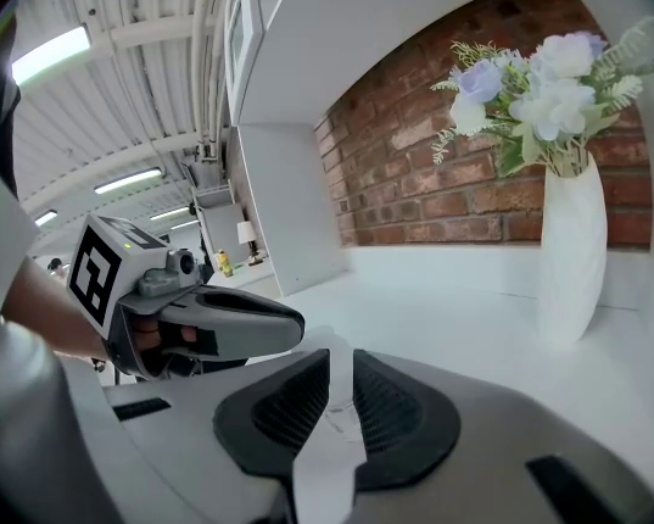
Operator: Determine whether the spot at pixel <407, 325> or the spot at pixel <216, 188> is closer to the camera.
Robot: That would be the spot at pixel <407, 325>.
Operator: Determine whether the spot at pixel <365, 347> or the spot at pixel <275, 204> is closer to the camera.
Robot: That would be the spot at pixel <365, 347>.
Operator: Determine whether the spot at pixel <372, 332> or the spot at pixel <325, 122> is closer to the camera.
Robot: That would be the spot at pixel <372, 332>.
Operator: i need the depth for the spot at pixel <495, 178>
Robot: I'd estimate 24.4 cm.
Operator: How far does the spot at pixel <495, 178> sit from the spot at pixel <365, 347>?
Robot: 37.8 cm or so.
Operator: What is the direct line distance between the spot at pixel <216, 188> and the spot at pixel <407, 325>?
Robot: Somewhere around 342.3 cm.
